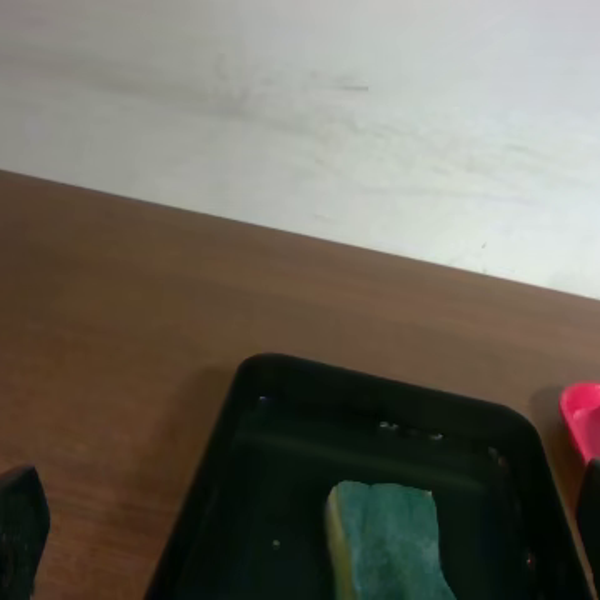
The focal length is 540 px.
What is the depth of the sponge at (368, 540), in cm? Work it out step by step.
True span ≈ 5.3 cm
Edge pixels: (329, 540), (437, 540)
Span in the image = 437 - 329 = 108 px
Depth = focal length × true span / span in the image = 540 × 5.3 / 108 = 26.5 cm
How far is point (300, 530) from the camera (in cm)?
28.4
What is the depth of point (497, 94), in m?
0.54
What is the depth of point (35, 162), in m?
0.63
